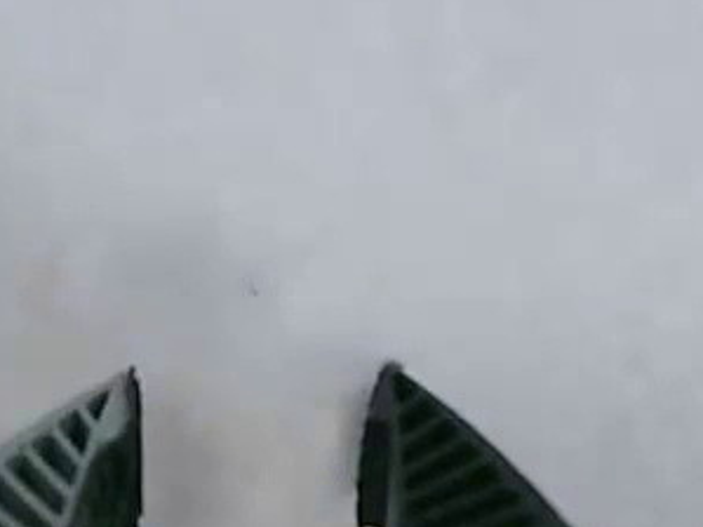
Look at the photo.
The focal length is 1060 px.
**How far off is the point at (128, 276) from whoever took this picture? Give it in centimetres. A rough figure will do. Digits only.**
15

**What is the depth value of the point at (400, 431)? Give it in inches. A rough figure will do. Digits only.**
5

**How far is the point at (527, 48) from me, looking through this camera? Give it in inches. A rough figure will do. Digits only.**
6

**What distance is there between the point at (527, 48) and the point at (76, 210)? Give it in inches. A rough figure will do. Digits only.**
3

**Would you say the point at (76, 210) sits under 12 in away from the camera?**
Yes

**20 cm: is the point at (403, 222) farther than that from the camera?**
No

